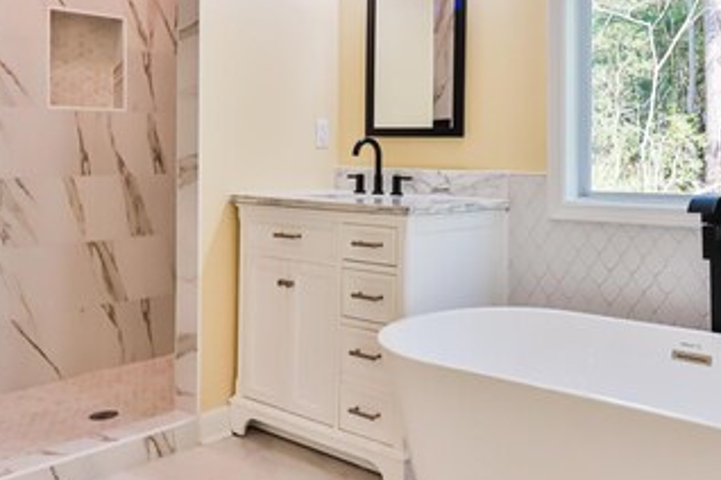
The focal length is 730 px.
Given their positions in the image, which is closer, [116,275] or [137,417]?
[137,417]

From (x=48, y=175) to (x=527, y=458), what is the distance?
280 cm

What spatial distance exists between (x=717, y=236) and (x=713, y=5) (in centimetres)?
83

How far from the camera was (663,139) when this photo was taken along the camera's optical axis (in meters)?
2.45

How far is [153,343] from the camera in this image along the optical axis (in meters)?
4.12

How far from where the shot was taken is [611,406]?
1.55 meters

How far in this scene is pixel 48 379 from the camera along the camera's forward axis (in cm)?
374

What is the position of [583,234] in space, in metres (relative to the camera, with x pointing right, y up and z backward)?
(0.81, 0.02, -2.56)

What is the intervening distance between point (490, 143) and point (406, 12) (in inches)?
28.6

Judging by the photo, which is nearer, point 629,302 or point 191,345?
point 629,302

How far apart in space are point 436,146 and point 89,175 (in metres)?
1.81

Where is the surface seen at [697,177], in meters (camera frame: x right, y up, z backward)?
(1.16, 0.21, -2.38)

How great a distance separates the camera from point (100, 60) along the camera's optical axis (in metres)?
3.82

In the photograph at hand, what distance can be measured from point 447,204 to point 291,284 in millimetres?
697

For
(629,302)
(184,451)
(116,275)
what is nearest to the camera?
(629,302)

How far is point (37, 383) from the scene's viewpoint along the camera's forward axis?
3701 mm

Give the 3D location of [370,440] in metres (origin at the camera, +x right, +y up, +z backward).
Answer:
(0.05, -0.69, -2.60)

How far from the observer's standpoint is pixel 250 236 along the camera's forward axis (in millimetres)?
3060

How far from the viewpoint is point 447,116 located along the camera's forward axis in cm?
296

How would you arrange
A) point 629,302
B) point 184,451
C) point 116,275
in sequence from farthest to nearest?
point 116,275
point 184,451
point 629,302

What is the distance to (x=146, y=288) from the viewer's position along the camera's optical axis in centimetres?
405

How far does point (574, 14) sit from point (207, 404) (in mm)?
2090
